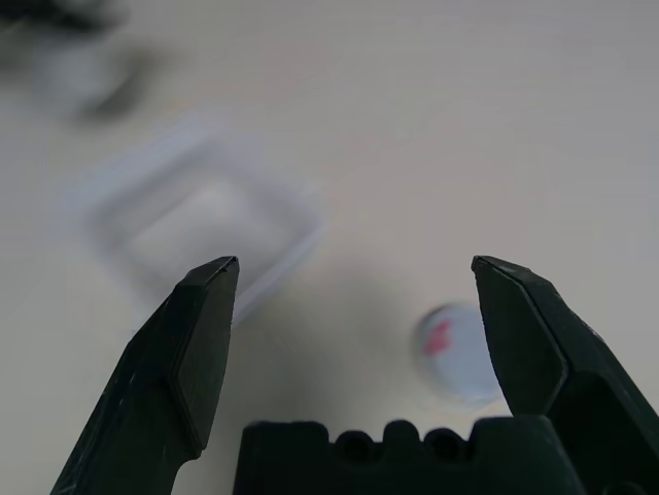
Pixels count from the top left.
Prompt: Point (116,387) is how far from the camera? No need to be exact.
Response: about 7 cm

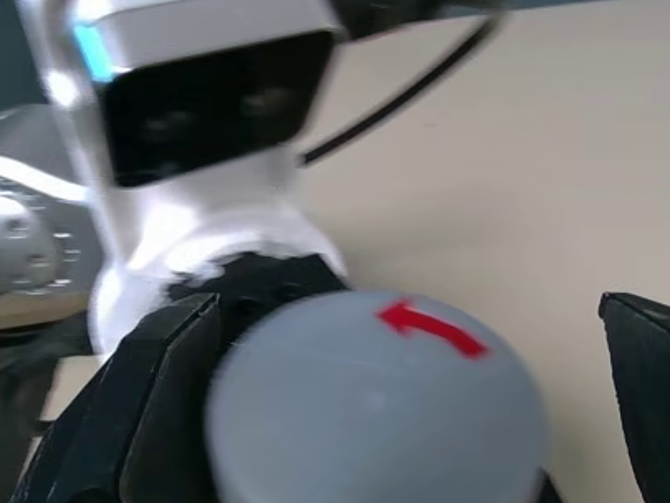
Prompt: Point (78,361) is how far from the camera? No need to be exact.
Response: about 33 cm

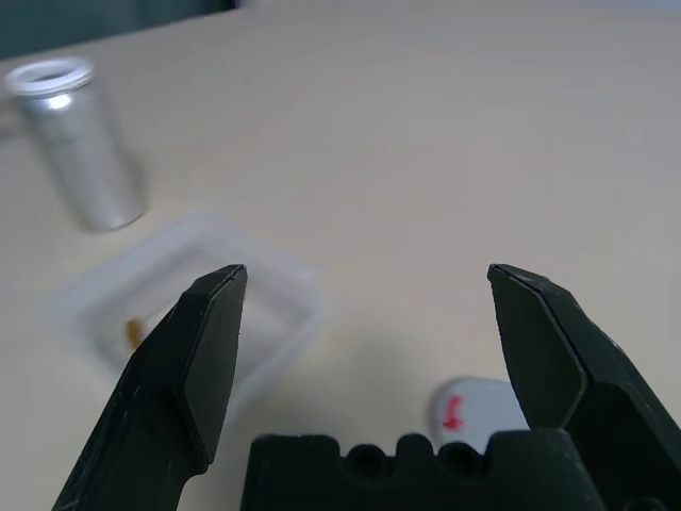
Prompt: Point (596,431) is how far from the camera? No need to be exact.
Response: about 8 cm

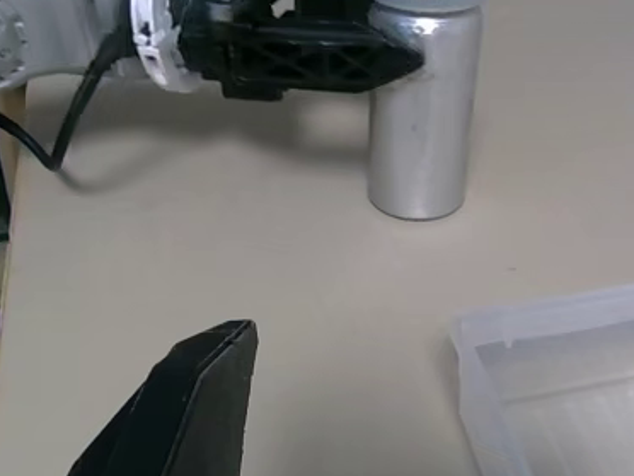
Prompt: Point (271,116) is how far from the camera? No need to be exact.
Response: about 46 cm

